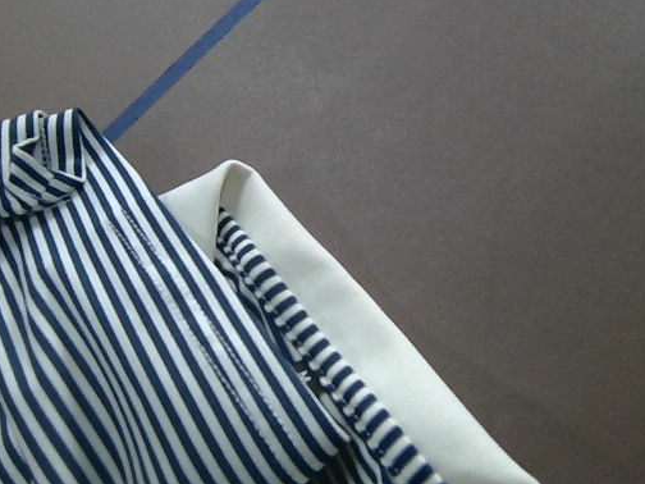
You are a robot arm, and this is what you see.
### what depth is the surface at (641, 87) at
Close to 8.3 inches.

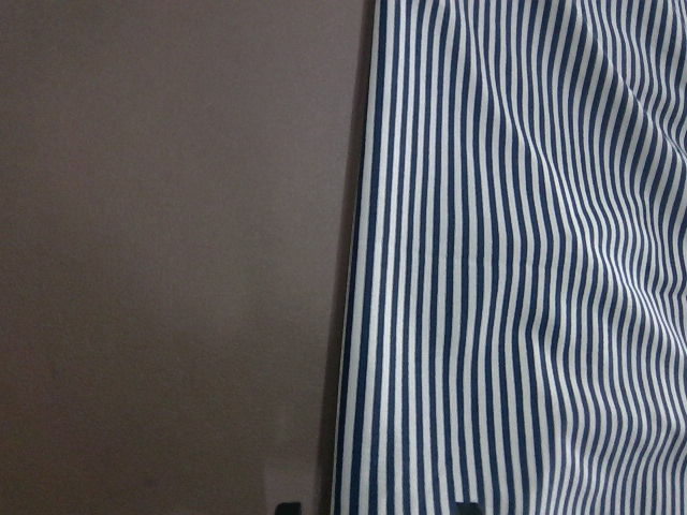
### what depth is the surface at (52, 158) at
Close to 6.1 inches.

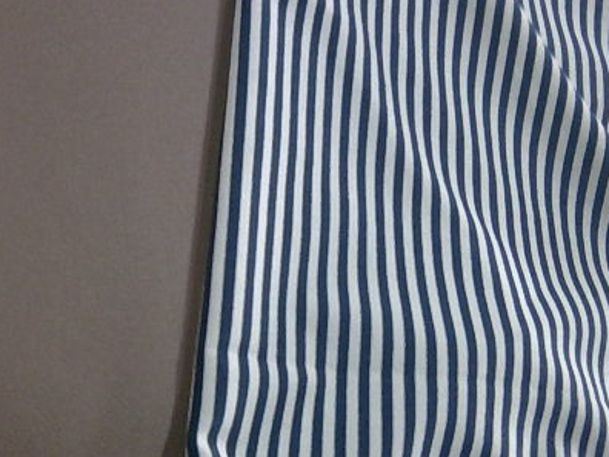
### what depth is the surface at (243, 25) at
Close to 8.8 inches.

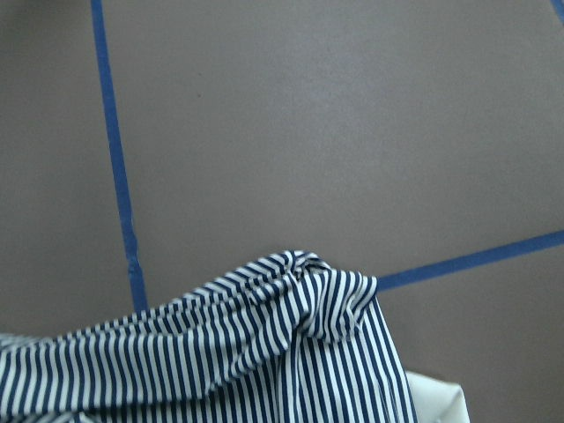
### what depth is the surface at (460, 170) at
Close to 12.3 inches.

